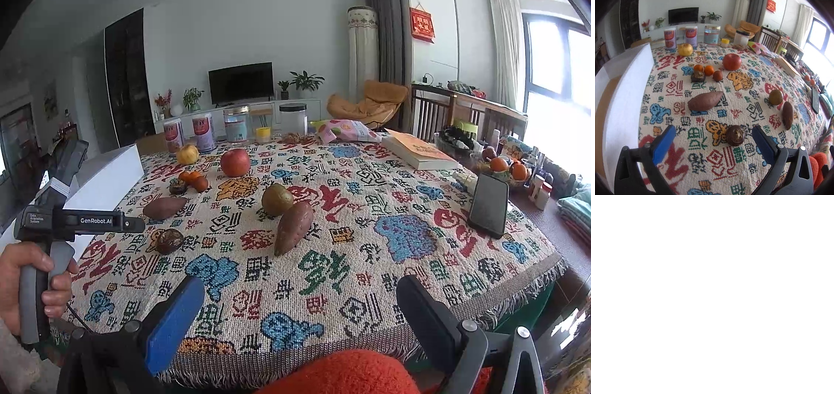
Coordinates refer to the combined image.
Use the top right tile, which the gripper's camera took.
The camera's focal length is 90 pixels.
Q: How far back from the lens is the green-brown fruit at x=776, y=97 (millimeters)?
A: 216 millimeters
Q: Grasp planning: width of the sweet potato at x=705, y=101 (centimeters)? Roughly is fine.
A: 4 centimeters
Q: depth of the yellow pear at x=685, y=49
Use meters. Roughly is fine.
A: 0.32 meters
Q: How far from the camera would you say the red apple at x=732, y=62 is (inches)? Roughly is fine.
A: 11 inches
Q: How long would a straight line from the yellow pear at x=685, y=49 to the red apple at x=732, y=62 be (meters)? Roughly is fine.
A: 0.20 meters
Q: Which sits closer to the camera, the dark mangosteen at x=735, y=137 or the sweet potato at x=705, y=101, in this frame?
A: the dark mangosteen
